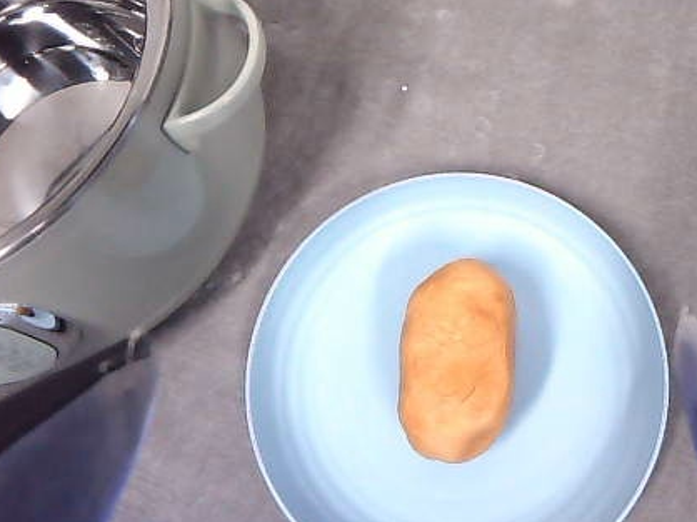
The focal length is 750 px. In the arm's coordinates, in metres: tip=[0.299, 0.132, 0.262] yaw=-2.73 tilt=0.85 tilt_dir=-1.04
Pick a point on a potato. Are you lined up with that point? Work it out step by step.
Potato: pixel (459, 334)
Where the gripper would land if lowered vertically: (488, 499)
Error right in the picture: about -0.007 m
Error up in the picture: about 0.061 m
Picture right, in the arm's axes = (cos(yaw), sin(yaw)) = (cos(-2.73), sin(-2.73)) = (-0.916, -0.400)
Picture up, in the arm's axes = (-sin(yaw), cos(yaw)) = (0.400, -0.916)
Move = error right * picture right + error up * picture up = -0.007 * (-0.916, -0.400) + 0.061 * (0.400, -0.916) = (0.031, -0.053) m
Target = tip + move = (0.299, 0.132) + (0.031, -0.053) = (0.330, 0.079) m
Distance to move = sqrt(0.031^2 + (-0.053)^2) = 0.061 m
Lined up (within 0.02 m)? 0.061 >= 0.02, so no
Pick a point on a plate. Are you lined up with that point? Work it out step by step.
Plate: pixel (536, 502)
Where the gripper would land if lowered vertically: (488, 499)
Error right in the picture: about 0.022 m
Error up in the picture: about -0.001 m
Picture right, in the arm's axes = (cos(yaw), sin(yaw)) = (cos(-2.73), sin(-2.73)) = (-0.916, -0.400)
Picture up, in the arm's axes = (-sin(yaw), cos(yaw)) = (0.400, -0.916)
Move = error right * picture right + error up * picture up = 0.022 * (-0.916, -0.400) + (-0.001) * (0.400, -0.916) = (-0.021, -0.008) m
Target = tip + move = (0.299, 0.132) + (-0.021, -0.008) = (0.278, 0.124) m
Distance to move = sqrt((-0.021)^2 + (-0.008)^2) = 0.022 m
Lined up (within 0.02 m)? 0.022 >= 0.02, so no
